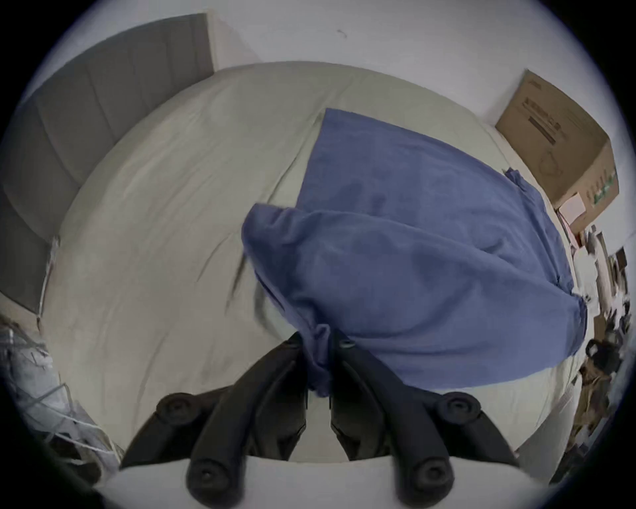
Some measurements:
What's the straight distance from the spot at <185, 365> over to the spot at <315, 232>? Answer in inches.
5.7

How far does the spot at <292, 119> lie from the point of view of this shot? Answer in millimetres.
234

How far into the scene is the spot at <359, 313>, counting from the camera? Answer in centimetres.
13.6

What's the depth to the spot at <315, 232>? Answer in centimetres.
15.0

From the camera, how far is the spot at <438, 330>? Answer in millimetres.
137

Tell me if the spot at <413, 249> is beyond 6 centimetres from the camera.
yes

